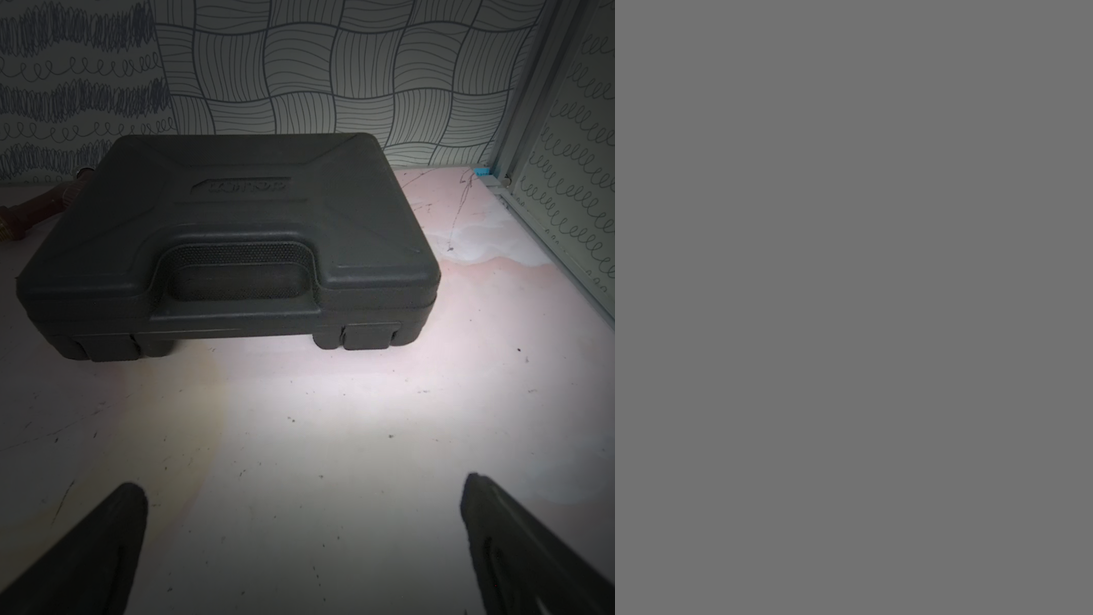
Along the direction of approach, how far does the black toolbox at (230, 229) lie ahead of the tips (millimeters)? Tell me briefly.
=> Approx. 143mm.
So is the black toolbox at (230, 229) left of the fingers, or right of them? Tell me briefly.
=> Left, no doubt.
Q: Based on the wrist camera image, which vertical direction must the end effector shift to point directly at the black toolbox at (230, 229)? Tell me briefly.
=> Nudge it up.
